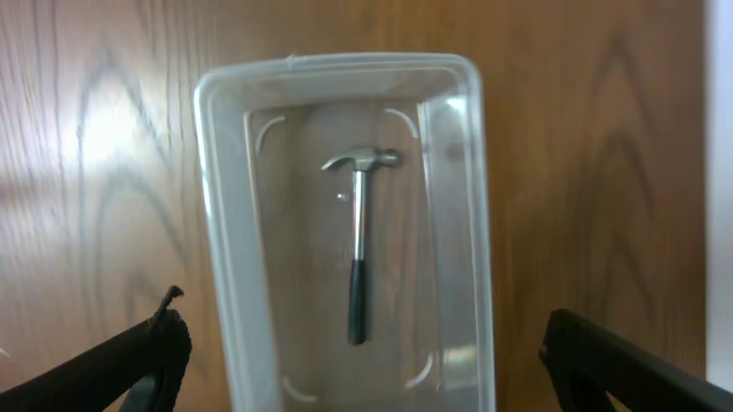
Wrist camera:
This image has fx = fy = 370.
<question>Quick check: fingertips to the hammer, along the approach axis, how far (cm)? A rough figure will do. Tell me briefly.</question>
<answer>About 26 cm.</answer>
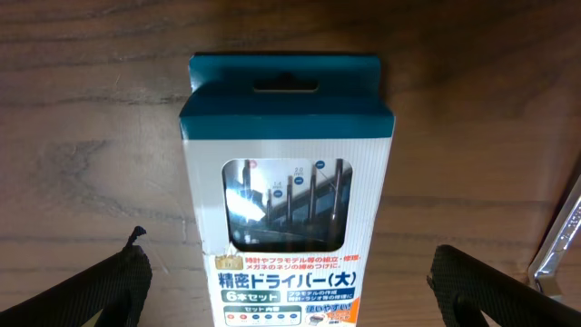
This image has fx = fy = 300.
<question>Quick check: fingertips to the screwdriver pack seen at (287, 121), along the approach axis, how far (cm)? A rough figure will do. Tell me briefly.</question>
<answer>About 3 cm.</answer>
